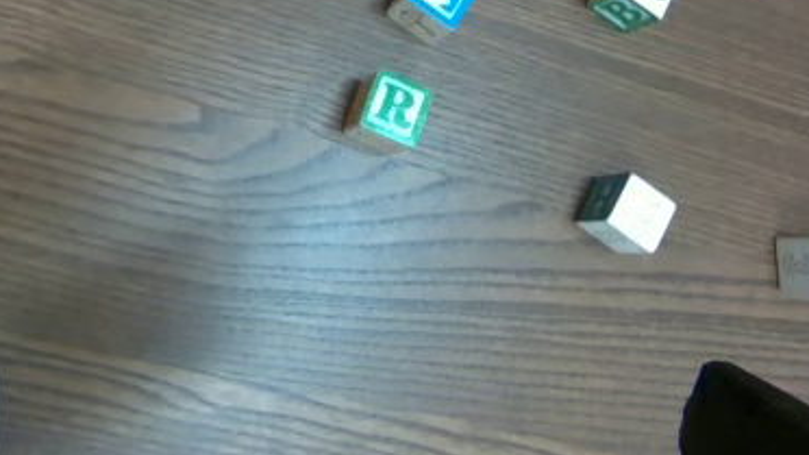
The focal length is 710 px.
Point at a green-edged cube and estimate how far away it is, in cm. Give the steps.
Position in the image: (386, 118)
Opposite edges: (374, 150), (403, 77)
Size in pixels = √((403 − 374)² + (150 − 77)²) = 79 px
Actual size ≈ 3.7 cm
Depth = focal length × actual size / size in pixels = 710 × 3.7 / 79 = 33.3 cm
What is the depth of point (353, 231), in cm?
35.4
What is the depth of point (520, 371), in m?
0.364
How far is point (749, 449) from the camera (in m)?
0.076
